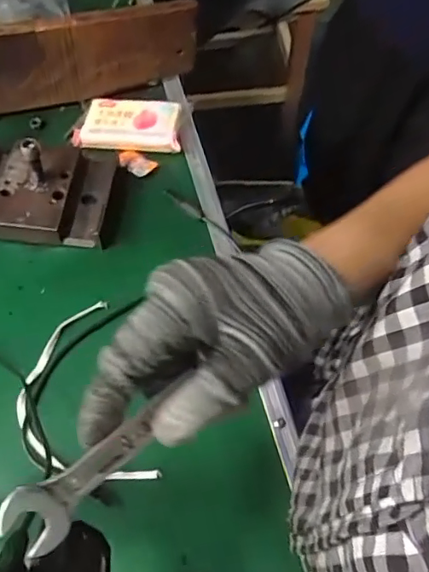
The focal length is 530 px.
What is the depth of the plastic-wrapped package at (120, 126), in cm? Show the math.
Opposite edges: (73, 141), (181, 146)
True size ~ 11.0 cm
Apparent size = sqrt((181 - 73)**2 + (146 - 141)**2) = 108 px
Distance = focal length * true size / apparent size = 530 * 11.0 / 108 = 54.0 cm
